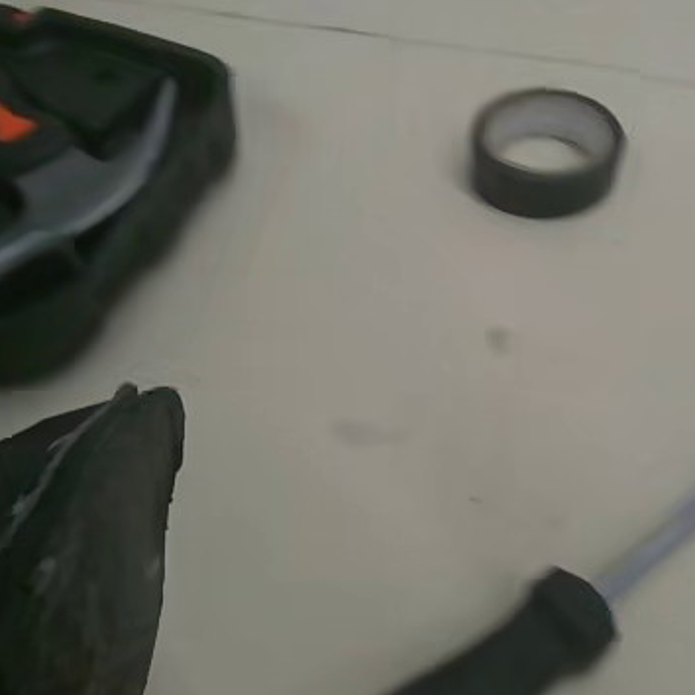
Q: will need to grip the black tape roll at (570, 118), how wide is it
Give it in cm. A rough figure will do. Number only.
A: 5
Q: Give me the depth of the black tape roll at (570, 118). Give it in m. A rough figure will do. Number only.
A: 0.29
